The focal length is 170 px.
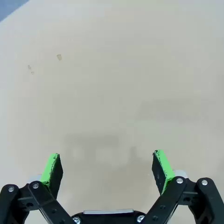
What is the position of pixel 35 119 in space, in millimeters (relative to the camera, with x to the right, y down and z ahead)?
(-127, 13, 263)

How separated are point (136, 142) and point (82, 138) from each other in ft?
0.270

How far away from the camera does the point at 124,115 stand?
0.829ft

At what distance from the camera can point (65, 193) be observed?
0.246 m

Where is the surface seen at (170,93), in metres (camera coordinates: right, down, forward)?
(0.091, -0.029, 0.251)

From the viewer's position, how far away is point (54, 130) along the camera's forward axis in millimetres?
258

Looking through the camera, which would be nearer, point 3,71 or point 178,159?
point 178,159

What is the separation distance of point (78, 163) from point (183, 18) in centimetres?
31.6

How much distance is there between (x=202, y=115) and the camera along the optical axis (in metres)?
0.243

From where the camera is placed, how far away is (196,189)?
0.294ft

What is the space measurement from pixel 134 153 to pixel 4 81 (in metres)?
0.270

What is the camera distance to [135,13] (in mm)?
270

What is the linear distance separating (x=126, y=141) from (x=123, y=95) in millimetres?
70

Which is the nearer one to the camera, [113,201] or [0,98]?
[113,201]

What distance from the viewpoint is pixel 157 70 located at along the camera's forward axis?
256mm

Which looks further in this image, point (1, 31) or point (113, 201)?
point (1, 31)

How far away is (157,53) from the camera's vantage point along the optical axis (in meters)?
0.259

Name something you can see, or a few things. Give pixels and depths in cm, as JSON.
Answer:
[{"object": "bare tan table", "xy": [116, 84], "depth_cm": 25.9}]
